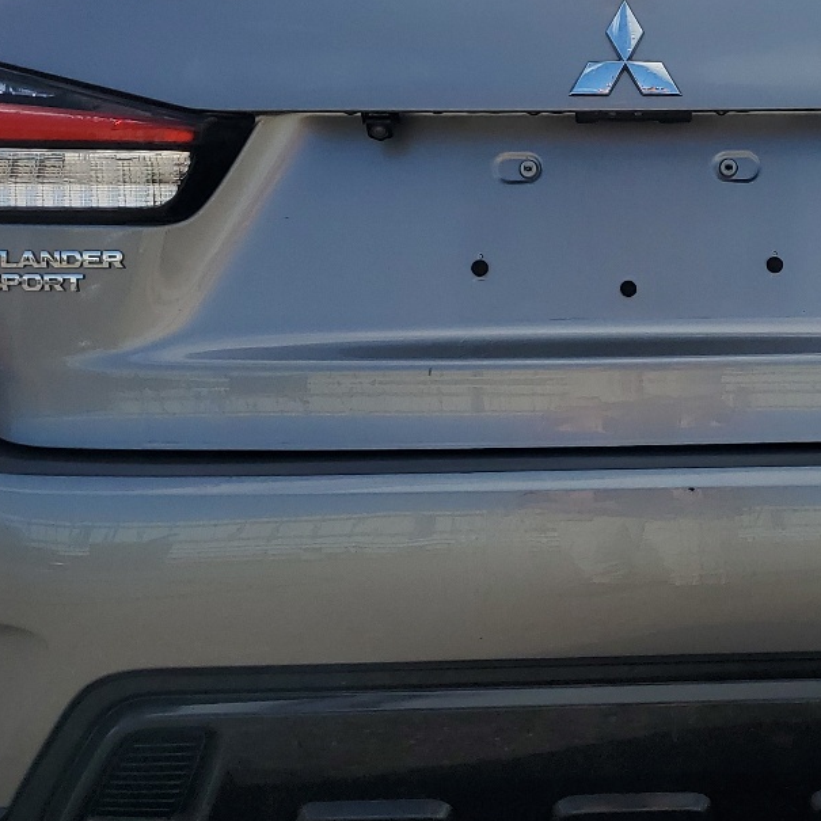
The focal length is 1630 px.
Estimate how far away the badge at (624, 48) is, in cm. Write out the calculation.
Edges: (570, 90), (679, 90)
Actual size: about 9.4 cm
Size in the image = 679 - 570 = 109 px
Depth = focal length * actual size / size in the image = 1630 * 9.4 / 109 = 140.6 cm
